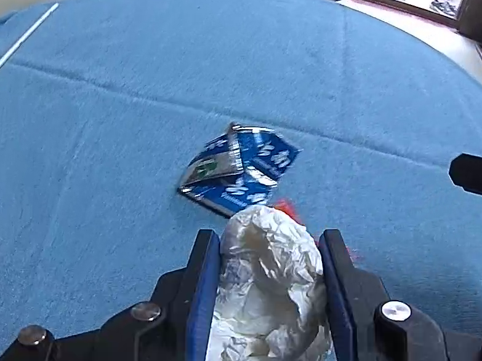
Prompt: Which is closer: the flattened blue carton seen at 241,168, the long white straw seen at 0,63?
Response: Comparing the flattened blue carton seen at 241,168 and the long white straw seen at 0,63, the smaller distance from the camera belongs to the flattened blue carton.

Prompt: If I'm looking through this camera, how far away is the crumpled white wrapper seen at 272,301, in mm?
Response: The estimated depth of the crumpled white wrapper seen at 272,301 from the camera is 98mm.

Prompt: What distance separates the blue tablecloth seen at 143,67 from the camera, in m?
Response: The blue tablecloth seen at 143,67 has a depth from the camera of 0.453m.

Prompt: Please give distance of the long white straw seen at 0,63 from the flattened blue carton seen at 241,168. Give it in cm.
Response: The direct distance between the long white straw seen at 0,63 and the flattened blue carton seen at 241,168 works out to 39.3cm.

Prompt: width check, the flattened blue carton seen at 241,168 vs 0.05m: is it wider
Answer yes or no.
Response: Yes.

